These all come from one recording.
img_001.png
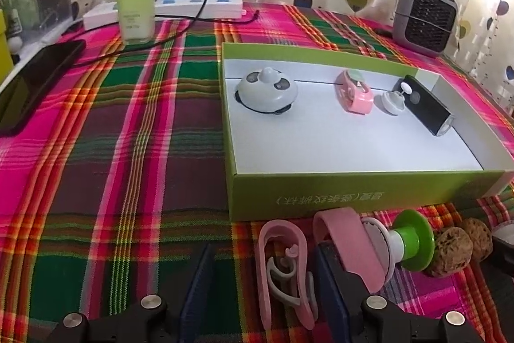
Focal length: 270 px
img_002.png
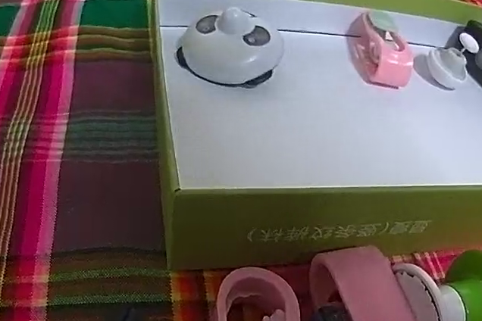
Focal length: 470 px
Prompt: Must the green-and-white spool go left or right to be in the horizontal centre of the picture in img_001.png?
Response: left

